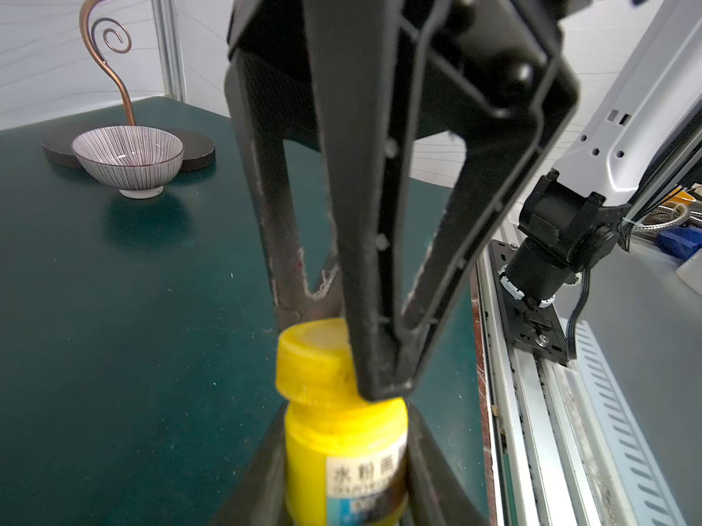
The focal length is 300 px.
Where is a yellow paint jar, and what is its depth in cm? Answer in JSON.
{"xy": [345, 437], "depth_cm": 6.9}
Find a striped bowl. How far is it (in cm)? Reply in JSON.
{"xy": [128, 168], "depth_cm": 32.1}
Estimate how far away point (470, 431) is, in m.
0.243
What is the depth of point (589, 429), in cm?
26.5
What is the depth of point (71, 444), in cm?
18.2
